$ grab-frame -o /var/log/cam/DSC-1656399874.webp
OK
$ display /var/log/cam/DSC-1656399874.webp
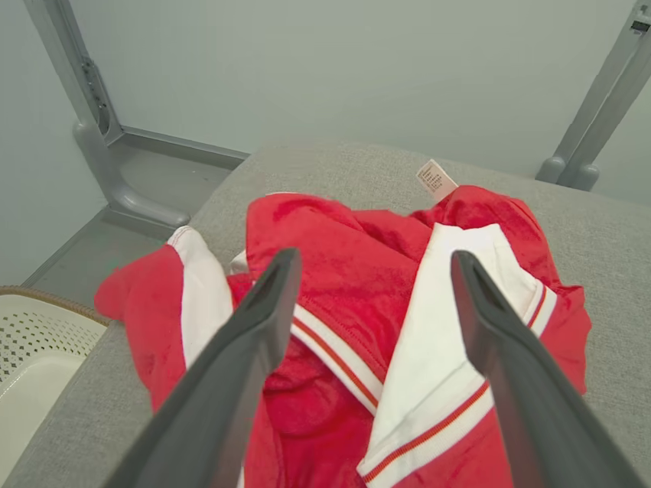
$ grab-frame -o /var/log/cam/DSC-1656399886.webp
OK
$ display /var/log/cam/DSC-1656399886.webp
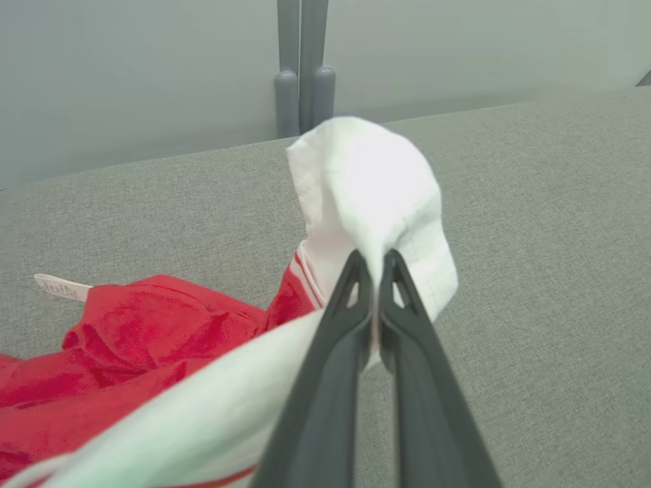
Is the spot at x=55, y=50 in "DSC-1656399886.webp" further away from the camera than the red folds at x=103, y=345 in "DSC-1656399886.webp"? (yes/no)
Yes
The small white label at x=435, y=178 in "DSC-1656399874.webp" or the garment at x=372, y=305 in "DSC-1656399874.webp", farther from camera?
The small white label
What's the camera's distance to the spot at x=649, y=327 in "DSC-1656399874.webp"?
266 mm
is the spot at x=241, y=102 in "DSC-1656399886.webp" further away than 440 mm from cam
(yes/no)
Yes
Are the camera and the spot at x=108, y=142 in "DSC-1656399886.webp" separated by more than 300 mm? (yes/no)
Yes
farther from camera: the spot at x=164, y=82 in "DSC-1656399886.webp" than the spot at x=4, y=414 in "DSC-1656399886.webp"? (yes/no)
Yes
